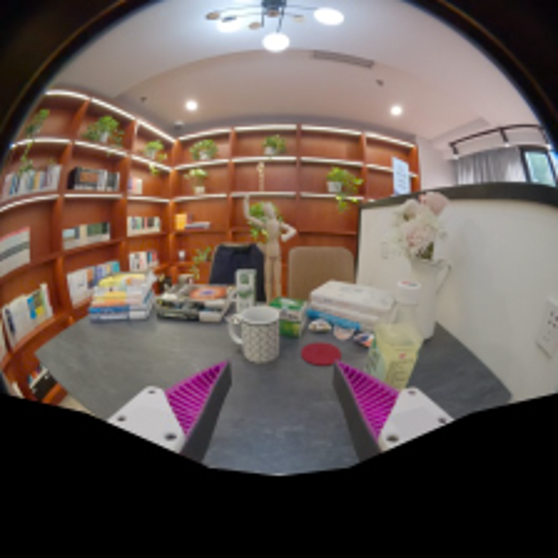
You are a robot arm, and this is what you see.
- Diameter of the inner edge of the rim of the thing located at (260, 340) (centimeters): 6.7
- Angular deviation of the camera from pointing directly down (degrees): 75
